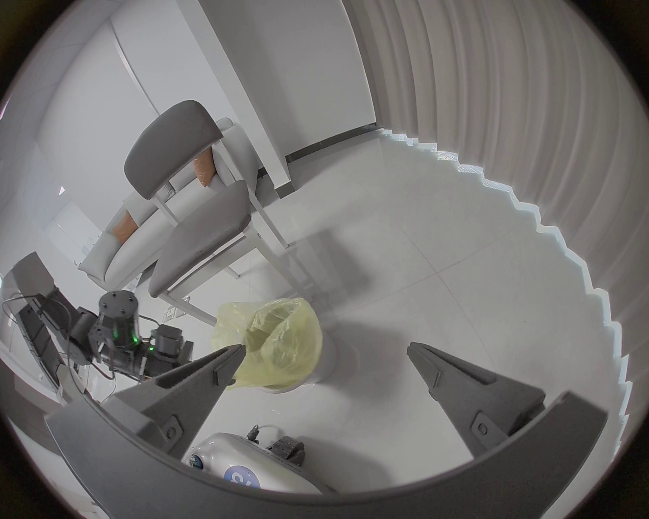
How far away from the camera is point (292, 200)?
1.230 m

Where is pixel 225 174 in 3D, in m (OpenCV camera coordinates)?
(-0.666, -0.578, 1.014)

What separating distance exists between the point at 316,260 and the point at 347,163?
38.43 inches

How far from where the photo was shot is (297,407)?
46.5cm

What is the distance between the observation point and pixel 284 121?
142.9 cm

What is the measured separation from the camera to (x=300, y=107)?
4.504ft

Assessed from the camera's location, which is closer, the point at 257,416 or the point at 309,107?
the point at 257,416

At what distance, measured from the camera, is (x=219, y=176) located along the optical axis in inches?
40.79

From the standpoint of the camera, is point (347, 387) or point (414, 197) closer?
point (347, 387)

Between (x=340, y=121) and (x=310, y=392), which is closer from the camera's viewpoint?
(x=310, y=392)

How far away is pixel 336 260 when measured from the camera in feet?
2.559

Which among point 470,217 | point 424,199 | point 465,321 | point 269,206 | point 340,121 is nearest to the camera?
point 465,321

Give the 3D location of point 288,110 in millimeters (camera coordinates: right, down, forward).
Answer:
(-350, -1445, 1367)

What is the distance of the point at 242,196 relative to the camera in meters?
0.454

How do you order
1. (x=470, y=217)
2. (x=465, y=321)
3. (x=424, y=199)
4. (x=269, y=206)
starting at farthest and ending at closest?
(x=269, y=206), (x=424, y=199), (x=470, y=217), (x=465, y=321)

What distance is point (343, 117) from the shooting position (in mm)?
1518

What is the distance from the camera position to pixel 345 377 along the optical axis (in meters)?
0.488

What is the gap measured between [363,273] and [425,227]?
1.189 feet

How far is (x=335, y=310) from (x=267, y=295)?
0.338m

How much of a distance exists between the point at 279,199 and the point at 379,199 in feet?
2.547

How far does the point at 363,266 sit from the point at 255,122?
108.6 centimetres

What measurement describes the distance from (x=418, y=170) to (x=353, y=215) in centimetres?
58.9

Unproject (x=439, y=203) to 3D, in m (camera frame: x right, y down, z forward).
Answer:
(0.587, -0.286, 0.773)
